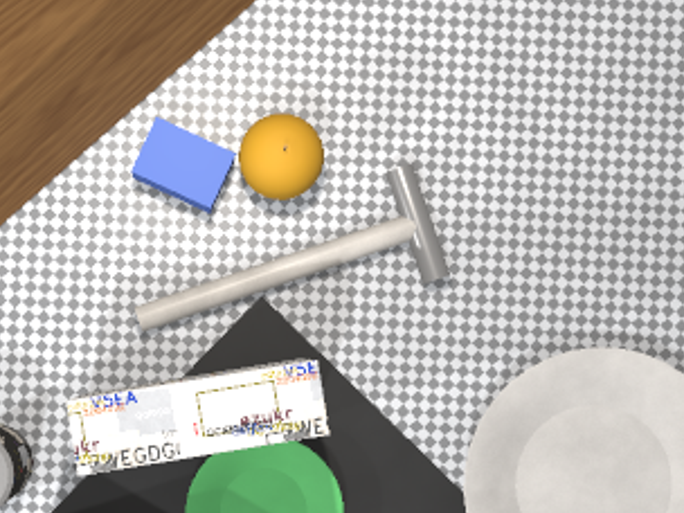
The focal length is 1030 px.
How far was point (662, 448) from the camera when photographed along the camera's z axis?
1.01m

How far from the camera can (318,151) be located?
0.94 metres

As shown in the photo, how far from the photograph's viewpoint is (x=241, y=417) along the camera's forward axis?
0.81 m

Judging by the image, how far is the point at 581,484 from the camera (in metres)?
1.00

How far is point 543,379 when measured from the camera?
0.99 m

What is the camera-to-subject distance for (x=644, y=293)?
1030mm

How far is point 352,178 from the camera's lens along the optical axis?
39.46 inches

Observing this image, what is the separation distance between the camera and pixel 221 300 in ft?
3.12
